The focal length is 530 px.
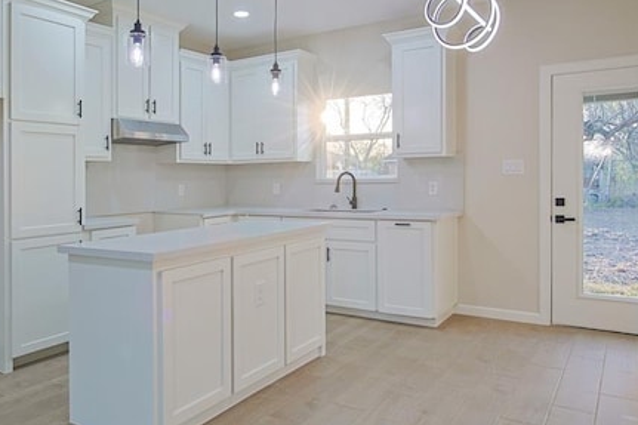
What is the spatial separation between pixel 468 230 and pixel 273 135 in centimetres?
210

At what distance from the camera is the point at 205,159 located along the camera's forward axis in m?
5.39

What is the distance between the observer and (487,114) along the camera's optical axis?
475 cm

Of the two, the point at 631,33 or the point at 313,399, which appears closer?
the point at 313,399

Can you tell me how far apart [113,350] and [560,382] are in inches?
102

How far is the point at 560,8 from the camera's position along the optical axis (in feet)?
14.5

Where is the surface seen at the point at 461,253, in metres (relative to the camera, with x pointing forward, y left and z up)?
(4.94, -1.24, -0.36)

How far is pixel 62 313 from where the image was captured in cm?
366

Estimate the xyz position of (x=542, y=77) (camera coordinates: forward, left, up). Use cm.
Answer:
(452, -181, 111)

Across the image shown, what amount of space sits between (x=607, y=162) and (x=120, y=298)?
3778 millimetres

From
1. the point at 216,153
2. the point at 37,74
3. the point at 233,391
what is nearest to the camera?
the point at 233,391

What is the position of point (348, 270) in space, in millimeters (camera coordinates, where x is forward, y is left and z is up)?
(4812, -248, -501)

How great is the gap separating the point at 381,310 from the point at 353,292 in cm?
29

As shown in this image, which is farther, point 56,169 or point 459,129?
point 459,129

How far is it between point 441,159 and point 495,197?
56 centimetres

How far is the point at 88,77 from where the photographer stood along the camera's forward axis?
13.3ft

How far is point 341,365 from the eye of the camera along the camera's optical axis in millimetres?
3631

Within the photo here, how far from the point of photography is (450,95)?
4.69 m

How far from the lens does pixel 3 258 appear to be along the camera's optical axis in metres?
3.26

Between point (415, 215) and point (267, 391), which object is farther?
point (415, 215)

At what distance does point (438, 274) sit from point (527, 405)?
1.52 meters

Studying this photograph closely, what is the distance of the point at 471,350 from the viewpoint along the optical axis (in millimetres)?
3977

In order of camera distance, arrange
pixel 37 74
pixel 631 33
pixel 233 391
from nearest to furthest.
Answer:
pixel 233 391 < pixel 37 74 < pixel 631 33
